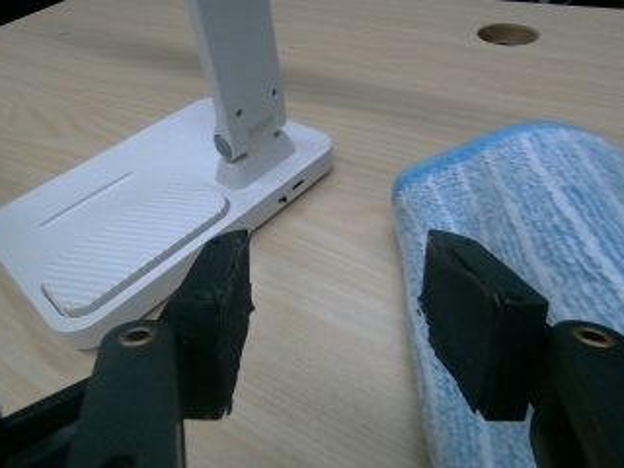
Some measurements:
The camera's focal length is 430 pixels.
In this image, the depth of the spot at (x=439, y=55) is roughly 35 cm.
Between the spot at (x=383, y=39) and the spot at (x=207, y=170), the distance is 24 cm.
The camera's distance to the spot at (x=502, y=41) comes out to 37 cm.
